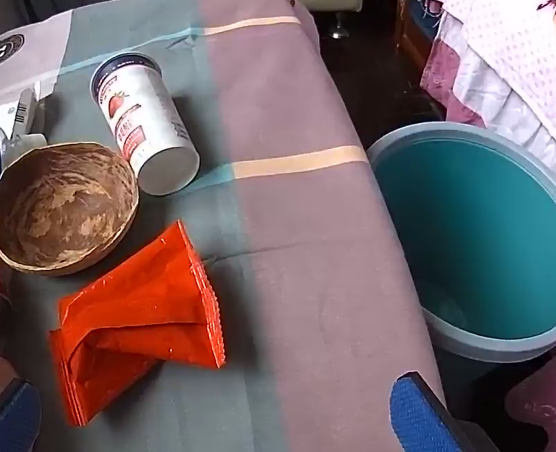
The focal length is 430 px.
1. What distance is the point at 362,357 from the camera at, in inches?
8.3 in
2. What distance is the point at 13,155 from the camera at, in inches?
10.4 in
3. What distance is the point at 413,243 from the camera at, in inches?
19.7 in
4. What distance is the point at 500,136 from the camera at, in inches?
15.3 in
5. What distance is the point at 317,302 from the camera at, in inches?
9.0 in
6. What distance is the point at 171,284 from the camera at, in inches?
8.2 in
